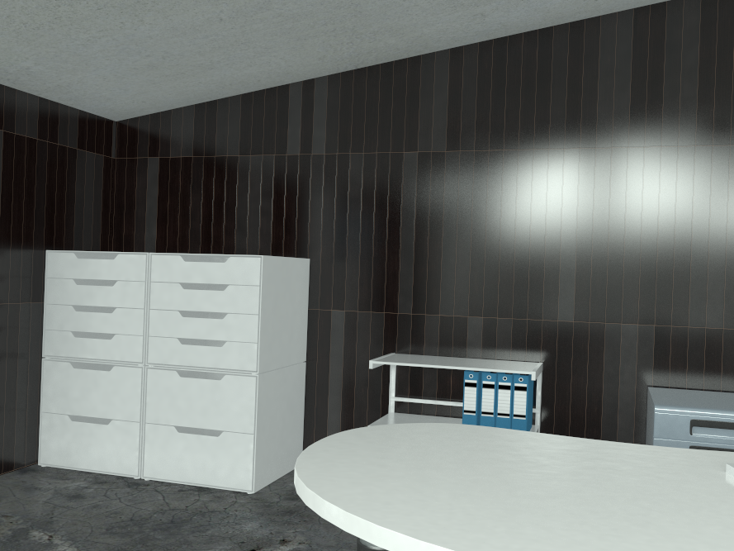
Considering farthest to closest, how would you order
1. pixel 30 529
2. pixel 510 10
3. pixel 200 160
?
pixel 200 160 → pixel 510 10 → pixel 30 529

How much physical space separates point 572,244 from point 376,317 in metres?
1.11

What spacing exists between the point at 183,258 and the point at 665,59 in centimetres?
270

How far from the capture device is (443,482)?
127 centimetres

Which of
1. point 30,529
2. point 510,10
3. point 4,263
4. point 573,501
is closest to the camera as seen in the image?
point 573,501

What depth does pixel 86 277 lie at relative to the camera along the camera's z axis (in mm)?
3888

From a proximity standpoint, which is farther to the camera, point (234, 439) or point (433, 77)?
point (433, 77)

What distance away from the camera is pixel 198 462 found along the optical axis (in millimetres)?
3691

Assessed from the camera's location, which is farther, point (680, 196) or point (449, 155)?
point (449, 155)

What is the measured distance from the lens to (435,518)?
3.55 ft

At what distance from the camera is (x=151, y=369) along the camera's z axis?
148 inches

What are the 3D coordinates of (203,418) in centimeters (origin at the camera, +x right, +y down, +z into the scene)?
(-82, 71, 368)

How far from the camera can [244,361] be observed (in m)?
3.60

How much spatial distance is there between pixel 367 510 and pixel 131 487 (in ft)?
9.48

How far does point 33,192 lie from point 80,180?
37cm

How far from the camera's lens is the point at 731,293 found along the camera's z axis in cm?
345

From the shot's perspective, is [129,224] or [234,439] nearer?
[234,439]

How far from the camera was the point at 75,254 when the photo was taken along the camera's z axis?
4163 millimetres

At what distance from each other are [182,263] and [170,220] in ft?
2.64

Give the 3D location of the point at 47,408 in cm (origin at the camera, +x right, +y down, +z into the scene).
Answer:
(-172, 71, 397)

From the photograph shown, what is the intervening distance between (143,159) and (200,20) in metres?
1.48

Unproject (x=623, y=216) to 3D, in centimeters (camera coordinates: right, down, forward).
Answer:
(127, -29, 361)

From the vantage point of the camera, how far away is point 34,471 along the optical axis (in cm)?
390
